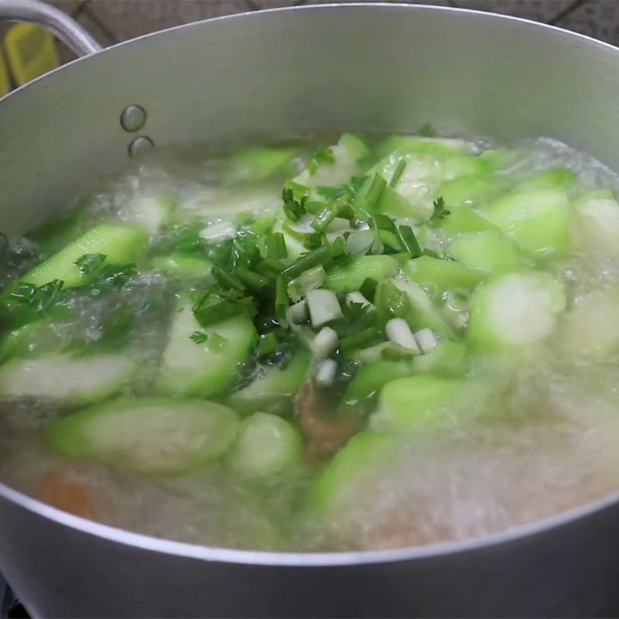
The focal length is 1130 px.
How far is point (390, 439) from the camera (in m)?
0.45
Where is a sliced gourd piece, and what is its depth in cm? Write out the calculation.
Position in the image: (148, 433)
Edges: (47, 435), (236, 432)
Size in pixels = sqrt((236 - 47)^2 + (435 - 432)^2) = 189 px
Physical size ≈ 7.8 cm
Distance from the camera = focal length * physical size / size in pixels = 1130 * 7.8 / 189 = 46.6 cm
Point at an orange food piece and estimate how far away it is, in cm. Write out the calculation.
Position in the image: (67, 494)
Edges: (42, 478), (95, 511)
Size in pixels = sqrt((95 - 42)^2 + (511 - 478)^2) = 62 px
Physical size ≈ 2.4 cm
Distance from the camera = focal length * physical size / size in pixels = 1130 * 2.4 / 62 = 43.7 cm
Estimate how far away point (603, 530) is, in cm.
35.7
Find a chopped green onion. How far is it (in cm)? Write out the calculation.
Position in the image: (214, 309)
Edges: (193, 312), (242, 307)
Size in pixels = sqrt((242 - 193)^2 + (312 - 307)^2) = 49 px
Physical size ≈ 2.2 cm
Distance from the camera = focal length * physical size / size in pixels = 1130 * 2.2 / 49 = 50.7 cm
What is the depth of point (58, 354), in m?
0.51
